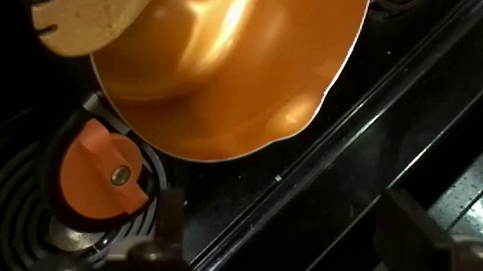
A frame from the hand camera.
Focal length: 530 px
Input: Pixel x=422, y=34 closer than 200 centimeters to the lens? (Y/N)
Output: Y
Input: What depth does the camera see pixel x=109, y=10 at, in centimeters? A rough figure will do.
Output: Maybe 27 centimeters.
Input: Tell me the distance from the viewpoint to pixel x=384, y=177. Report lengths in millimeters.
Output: Roughly 629 millimeters from the viewpoint.
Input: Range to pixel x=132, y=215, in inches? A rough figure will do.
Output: It's about 13 inches away.
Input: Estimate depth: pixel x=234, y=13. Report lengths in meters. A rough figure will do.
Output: About 0.49 meters.
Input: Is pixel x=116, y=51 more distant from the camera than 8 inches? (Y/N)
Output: Y
